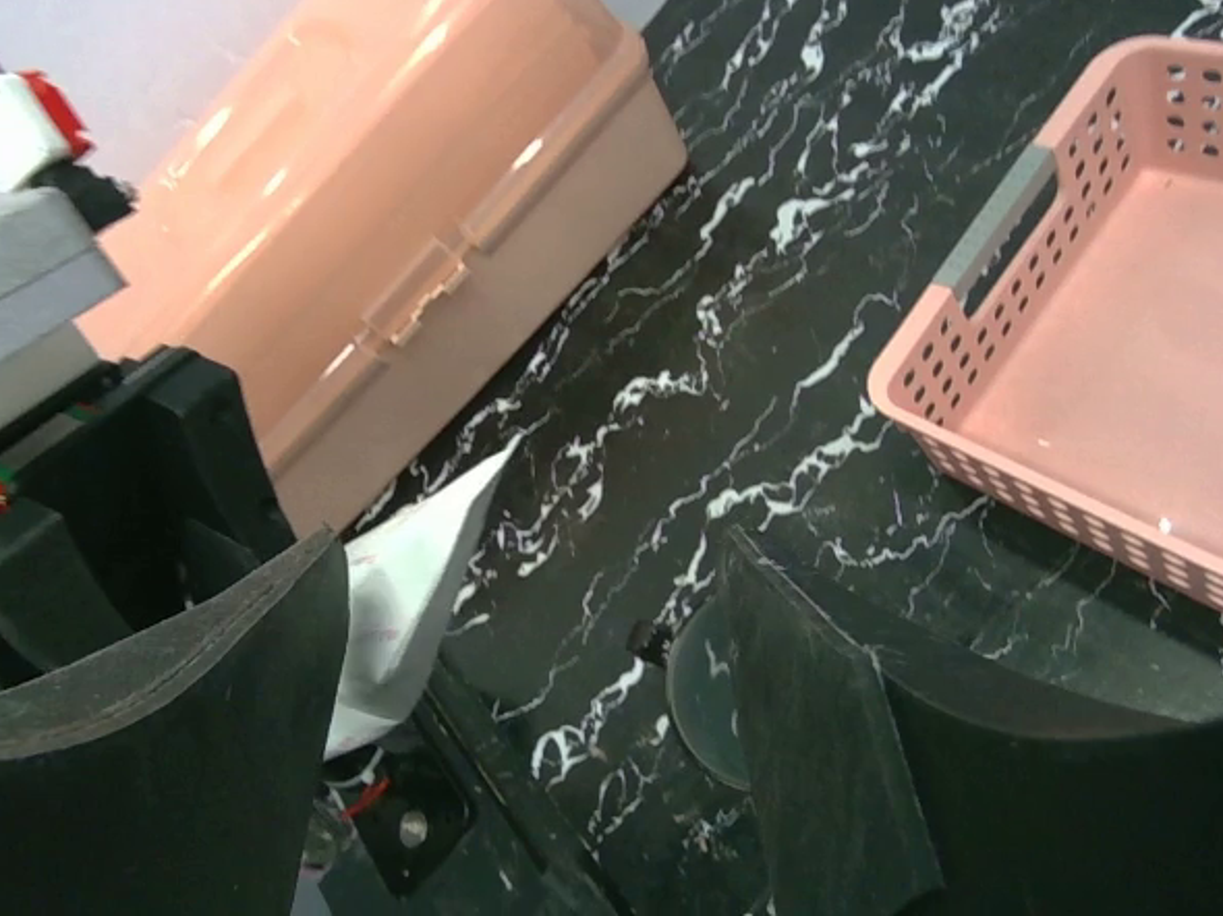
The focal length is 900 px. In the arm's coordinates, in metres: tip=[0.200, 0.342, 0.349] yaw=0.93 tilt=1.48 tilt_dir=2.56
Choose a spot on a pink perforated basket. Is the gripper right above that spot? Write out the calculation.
Pink perforated basket: at (1157, 382)
Where the gripper would land: (948, 823)
Error right in the image ≈ 0.137 m
Error up in the image ≈ 0.174 m
Image right, in the arm's axes = (cos(yaw), sin(yaw)) = (cos(0.93), sin(0.93)) = (0.598, 0.802)
Image up, in the arm's axes = (-sin(yaw), cos(yaw)) = (-0.802, 0.598)
Move = error right · image right + error up · image up = 0.137 · (0.598, 0.802) + 0.174 · (-0.802, 0.598) = (-0.058, 0.214) m
New position = tip + move = (0.200, 0.342) + (-0.058, 0.214) = (0.142, 0.556) m
Length of the move = √((-0.058)² + 0.214²) = 0.222 m
Lined up (within 0.02 m)? 0.222 ≥ 0.02, so no
